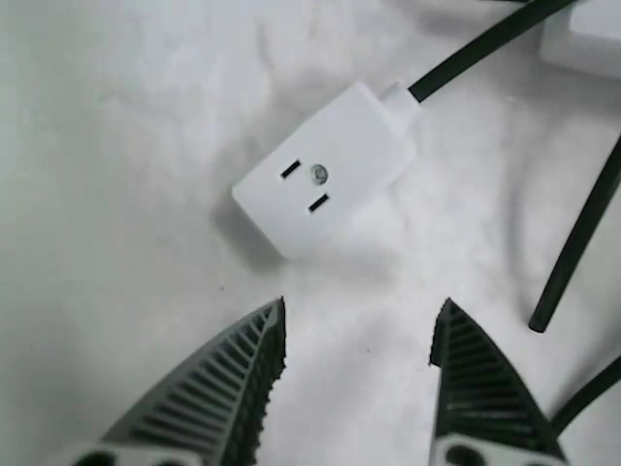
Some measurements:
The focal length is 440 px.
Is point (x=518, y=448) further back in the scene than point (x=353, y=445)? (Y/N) N
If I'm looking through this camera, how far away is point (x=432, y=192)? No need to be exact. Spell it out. twelve centimetres
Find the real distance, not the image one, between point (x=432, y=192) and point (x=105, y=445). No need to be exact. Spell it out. ten centimetres
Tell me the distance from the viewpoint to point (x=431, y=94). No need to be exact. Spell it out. twelve centimetres
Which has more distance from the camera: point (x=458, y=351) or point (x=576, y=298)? point (x=576, y=298)
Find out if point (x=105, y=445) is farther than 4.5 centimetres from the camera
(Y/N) Y
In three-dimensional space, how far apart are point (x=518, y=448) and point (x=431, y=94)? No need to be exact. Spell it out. eight centimetres
